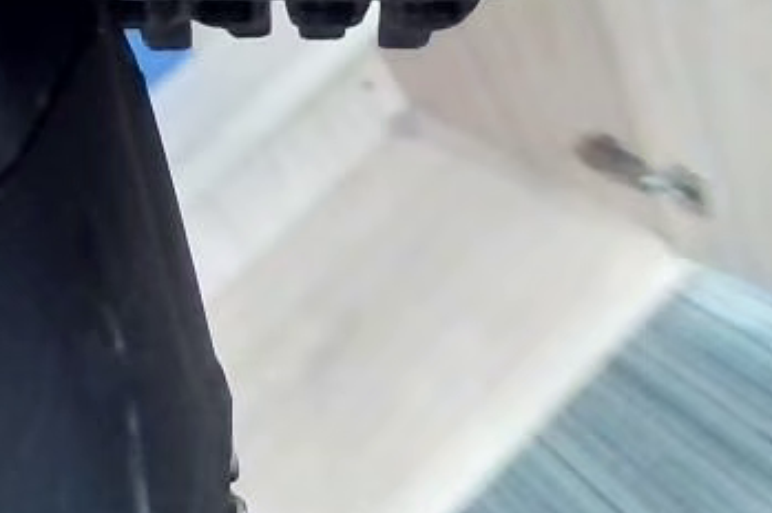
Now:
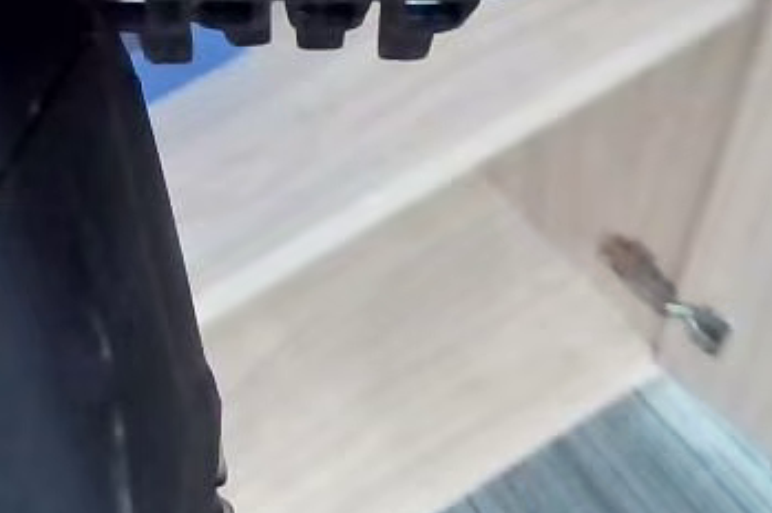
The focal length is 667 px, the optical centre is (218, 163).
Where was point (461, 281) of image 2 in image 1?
[474, 229]
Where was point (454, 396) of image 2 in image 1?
[490, 332]
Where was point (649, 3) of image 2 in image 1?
out of view
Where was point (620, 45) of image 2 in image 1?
out of view
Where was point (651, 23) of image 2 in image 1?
out of view
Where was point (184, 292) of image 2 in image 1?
on the gripper
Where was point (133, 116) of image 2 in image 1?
on the gripper
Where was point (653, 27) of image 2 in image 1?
out of view
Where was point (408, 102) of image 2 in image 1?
out of view
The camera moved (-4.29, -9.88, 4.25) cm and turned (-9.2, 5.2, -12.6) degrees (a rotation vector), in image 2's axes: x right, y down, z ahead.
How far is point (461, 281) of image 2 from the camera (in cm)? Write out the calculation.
Match in image 1: (474, 229)
Lens distortion: small
Corrected for the turn = (474, 229) rotated by (9.2, -5.2, 12.6) degrees = (397, 168)
Parallax in y = 168 - 281 = -113 px
Pixels from centre = 168 - 163 = 5 px
Depth = (focal length * move down - pixels from centre * move ahead) / parallax = (667 * (-9.88) - 5 * 4.25) / (-113) = (-6589.96 - 21.25) / (-113) = -6611.21 / (-113) = 58.5 cm
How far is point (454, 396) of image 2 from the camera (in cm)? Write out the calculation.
Match in image 1: (490, 332)
Lens distortion: small
Corrected for the turn = (490, 332) rotated by (9.2, -5.2, 12.6) degrees = (386, 264)
Parallax in y = 264 - 396 = -132 px
Pixels from centre = 264 - 163 = 101 px
Depth = (focal length * move down - pixels from centre * move ahead) / parallax = (667 * (-9.88) - 101 * 4.25) / (-132) = (-6589.96 - 429.25) / (-132) = -7019.21 / (-132) = 53.2 cm
